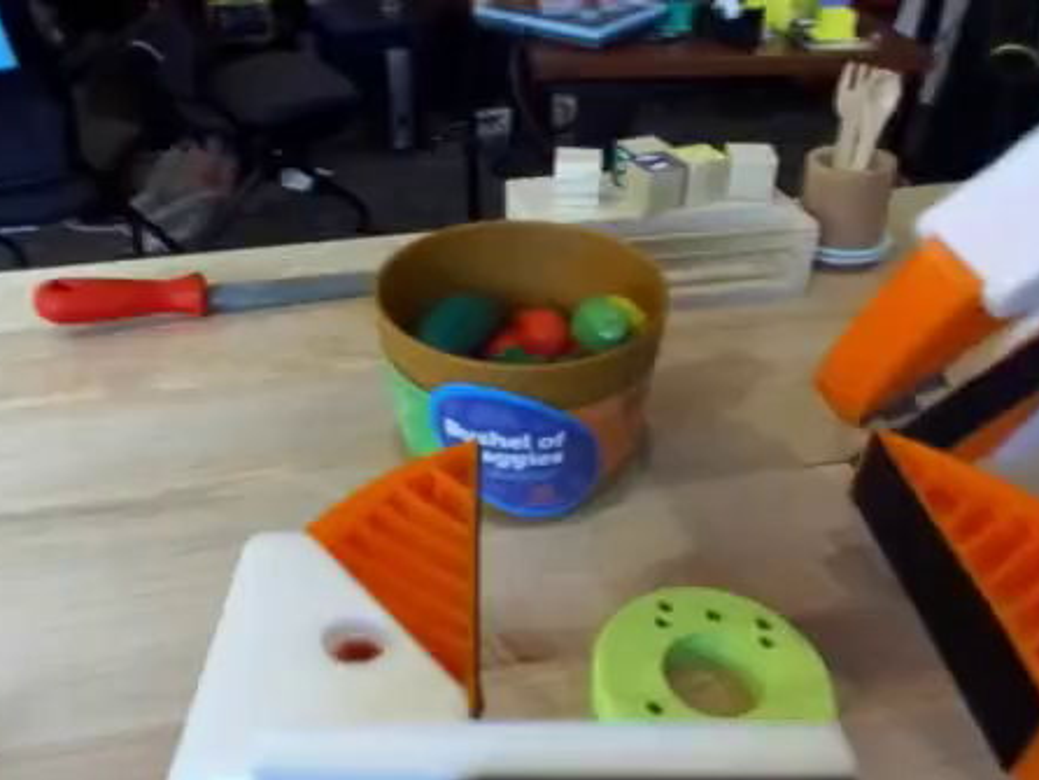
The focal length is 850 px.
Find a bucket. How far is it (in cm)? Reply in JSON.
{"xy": [525, 448], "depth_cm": 36.8}
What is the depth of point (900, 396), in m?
0.253
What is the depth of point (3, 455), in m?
0.456
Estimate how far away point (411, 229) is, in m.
2.715
